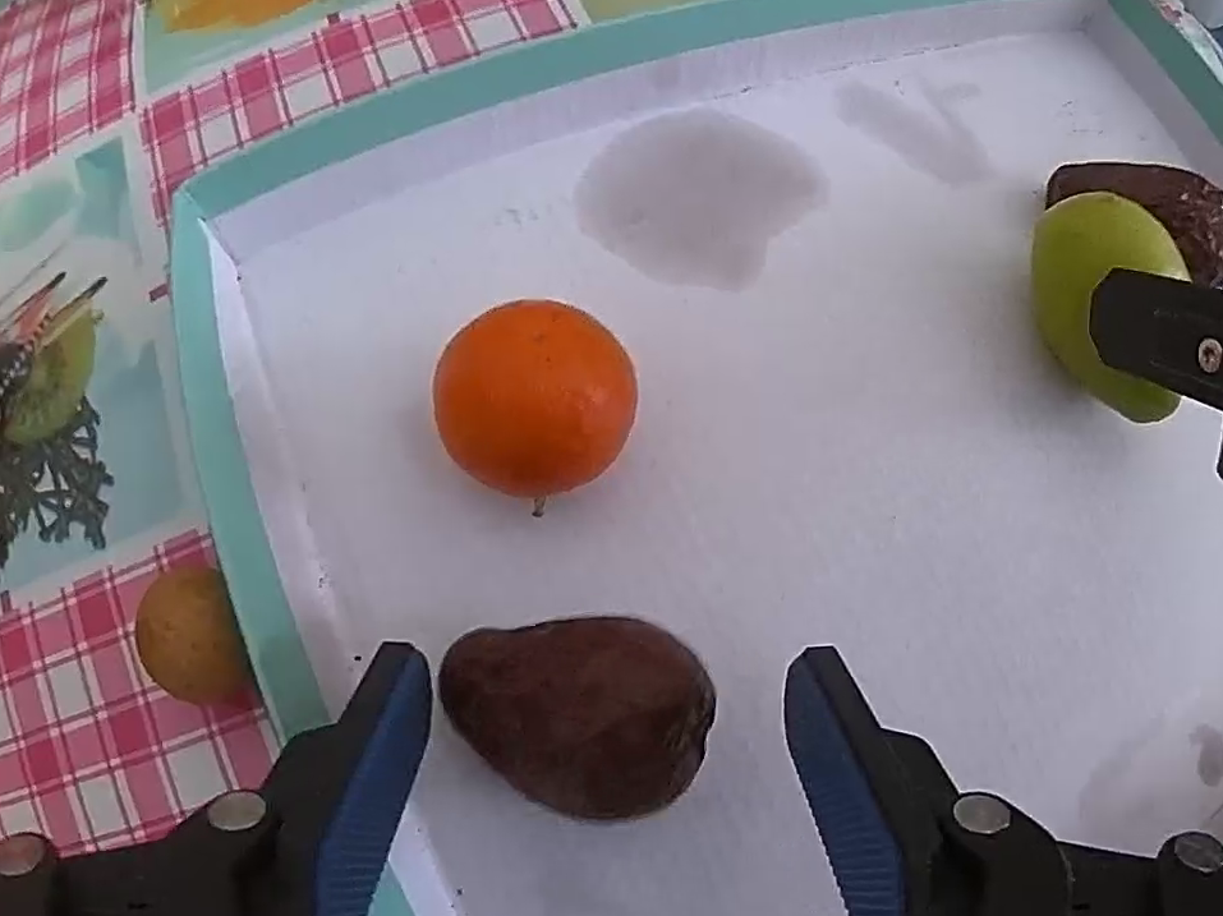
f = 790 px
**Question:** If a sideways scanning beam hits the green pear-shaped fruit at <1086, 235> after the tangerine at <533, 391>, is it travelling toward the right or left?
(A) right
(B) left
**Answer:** (A)

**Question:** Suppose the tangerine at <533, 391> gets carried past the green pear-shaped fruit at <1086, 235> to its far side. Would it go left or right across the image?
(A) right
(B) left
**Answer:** (A)

